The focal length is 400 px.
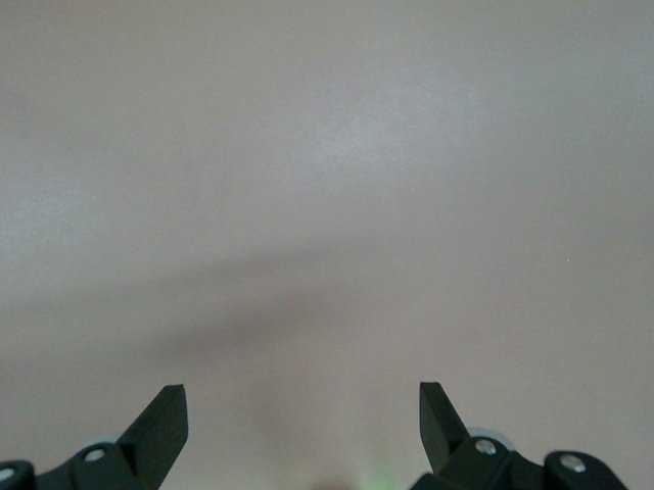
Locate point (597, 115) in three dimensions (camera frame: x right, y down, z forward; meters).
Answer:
(0.424, -0.208, 0.621)

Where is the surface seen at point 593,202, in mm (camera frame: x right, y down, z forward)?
(430, -72, 640)

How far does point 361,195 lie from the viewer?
0.637 metres

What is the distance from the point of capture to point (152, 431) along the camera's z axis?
4.77 inches

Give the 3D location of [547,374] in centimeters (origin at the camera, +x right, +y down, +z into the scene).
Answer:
(37.6, 22.1, 67.8)

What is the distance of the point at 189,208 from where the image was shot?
63.7 centimetres

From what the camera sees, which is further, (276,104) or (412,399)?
(412,399)

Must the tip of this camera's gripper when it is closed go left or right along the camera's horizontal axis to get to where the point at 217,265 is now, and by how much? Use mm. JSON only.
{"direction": "left", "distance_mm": 174}

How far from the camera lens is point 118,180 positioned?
0.629 m

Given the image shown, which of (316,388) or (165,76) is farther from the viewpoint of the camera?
(316,388)

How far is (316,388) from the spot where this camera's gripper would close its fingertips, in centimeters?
54.8

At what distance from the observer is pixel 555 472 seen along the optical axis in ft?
0.305

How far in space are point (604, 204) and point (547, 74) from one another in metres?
0.231

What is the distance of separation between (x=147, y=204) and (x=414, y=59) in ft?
1.573

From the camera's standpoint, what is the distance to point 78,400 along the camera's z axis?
67.6 cm

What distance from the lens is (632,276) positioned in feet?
2.154

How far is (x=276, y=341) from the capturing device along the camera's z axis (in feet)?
2.192

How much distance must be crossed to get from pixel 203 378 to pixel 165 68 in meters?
0.507

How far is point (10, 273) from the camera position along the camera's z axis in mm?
646

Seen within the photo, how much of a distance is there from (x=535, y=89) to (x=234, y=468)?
814mm

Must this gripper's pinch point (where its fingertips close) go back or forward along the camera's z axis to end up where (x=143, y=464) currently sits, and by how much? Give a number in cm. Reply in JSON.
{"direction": "back", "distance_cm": 4.5}

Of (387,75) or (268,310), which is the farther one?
(268,310)

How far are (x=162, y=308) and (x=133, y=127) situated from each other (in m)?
0.297

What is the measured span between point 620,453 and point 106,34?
3.646 feet

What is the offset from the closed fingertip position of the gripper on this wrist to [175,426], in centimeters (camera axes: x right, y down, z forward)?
(-4.4, 0.5, -2.4)
